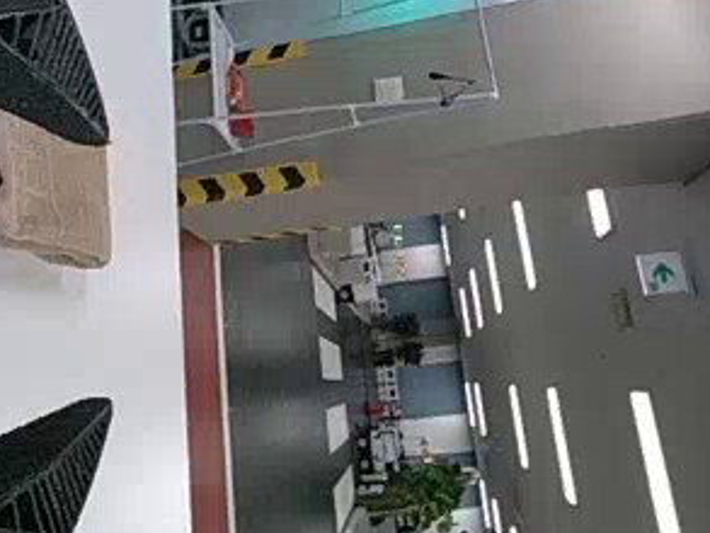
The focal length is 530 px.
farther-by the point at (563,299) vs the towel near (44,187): 5.11 m
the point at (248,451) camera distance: 3.51 m
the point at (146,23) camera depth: 0.69 m
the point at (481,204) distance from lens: 2.97 m
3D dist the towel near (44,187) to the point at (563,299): 5.63 m
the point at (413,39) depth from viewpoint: 2.42 m
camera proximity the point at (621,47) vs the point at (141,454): the point at (141,454)
